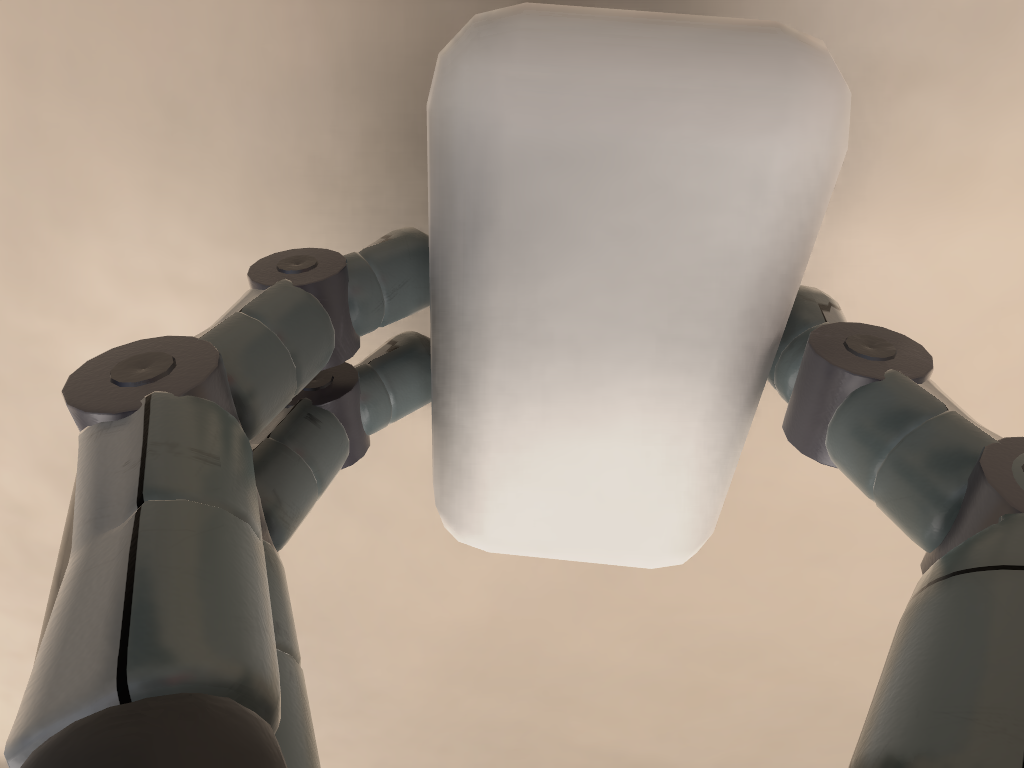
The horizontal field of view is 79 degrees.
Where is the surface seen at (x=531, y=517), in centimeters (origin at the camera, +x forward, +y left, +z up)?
(12.6, -0.4, -2.7)

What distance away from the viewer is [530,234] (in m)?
0.093

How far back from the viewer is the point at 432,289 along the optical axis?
108 millimetres

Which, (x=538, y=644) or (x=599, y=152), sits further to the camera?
(x=538, y=644)

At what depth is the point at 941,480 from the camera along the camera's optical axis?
8.0 centimetres

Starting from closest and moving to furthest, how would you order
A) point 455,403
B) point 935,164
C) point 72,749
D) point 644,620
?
point 72,749
point 455,403
point 935,164
point 644,620

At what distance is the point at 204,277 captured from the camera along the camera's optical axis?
0.168m

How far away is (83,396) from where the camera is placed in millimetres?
71

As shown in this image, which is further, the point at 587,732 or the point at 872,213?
the point at 587,732

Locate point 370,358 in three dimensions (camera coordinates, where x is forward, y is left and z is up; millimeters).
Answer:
(127, 29, 5)

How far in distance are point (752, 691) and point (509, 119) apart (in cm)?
26.6

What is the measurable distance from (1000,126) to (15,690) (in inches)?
17.27

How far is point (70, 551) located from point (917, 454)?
0.102m

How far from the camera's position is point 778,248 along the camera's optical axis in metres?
0.093

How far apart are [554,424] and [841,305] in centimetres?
9.6

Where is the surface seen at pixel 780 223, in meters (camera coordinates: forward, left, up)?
(0.090, -0.039, 0.023)

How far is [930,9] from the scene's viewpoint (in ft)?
0.405

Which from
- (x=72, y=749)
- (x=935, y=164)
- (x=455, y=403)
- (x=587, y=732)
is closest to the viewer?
(x=72, y=749)

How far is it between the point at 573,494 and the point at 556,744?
0.770 ft

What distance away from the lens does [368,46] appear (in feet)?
0.438

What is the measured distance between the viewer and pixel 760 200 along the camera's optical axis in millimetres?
88

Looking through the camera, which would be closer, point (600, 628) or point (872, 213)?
point (872, 213)

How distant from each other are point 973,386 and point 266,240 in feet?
0.643
